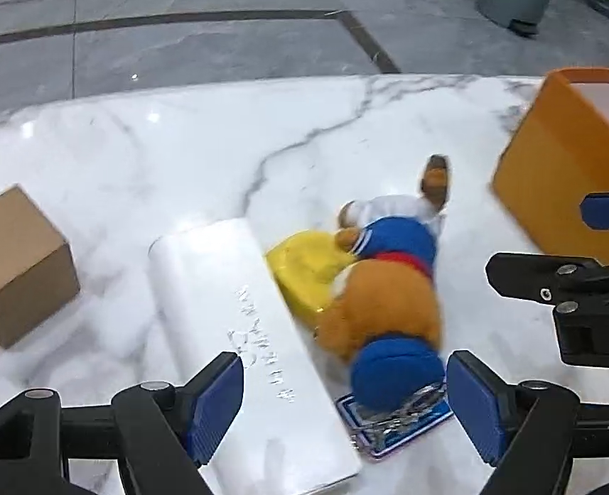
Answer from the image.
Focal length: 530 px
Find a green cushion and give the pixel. not in the image
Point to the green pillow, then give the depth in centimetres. no green pillow in this image
Which of pixel [101, 477] or pixel [486, 252] is the shorter distance from the camera? pixel [101, 477]
How much distance separates the camera from the small cardboard cube? A rough figure will do. about 22cm
